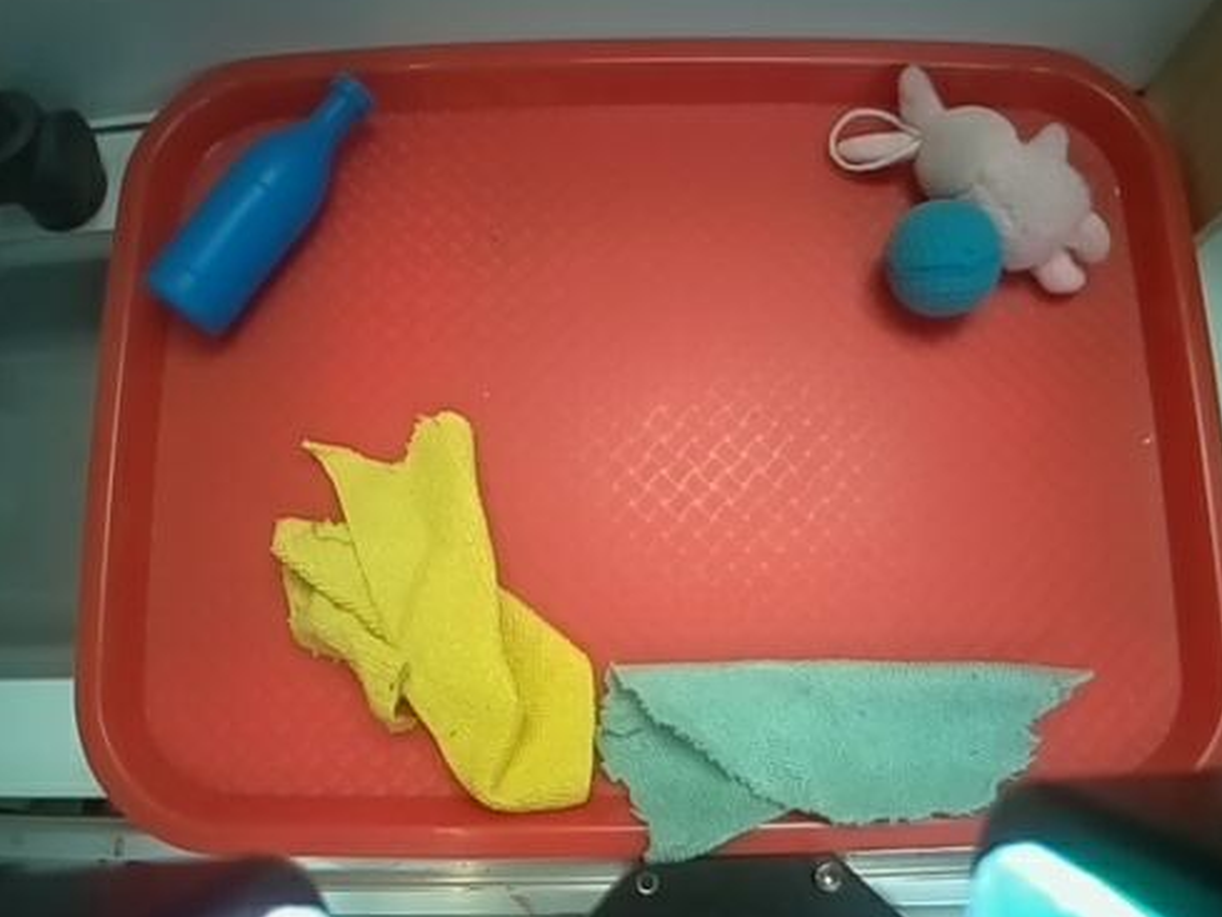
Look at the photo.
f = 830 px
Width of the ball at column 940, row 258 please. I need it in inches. Approximately 1.6 inches.
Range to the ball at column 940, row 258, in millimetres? Approximately 280 millimetres.
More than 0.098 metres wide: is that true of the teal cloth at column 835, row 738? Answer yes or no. No.
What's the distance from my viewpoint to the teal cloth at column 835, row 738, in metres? Approximately 0.280 metres.
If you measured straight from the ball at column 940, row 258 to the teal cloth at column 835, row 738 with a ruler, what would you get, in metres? Approximately 0.169 metres.
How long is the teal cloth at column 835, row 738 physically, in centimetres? Approximately 15.1 centimetres.
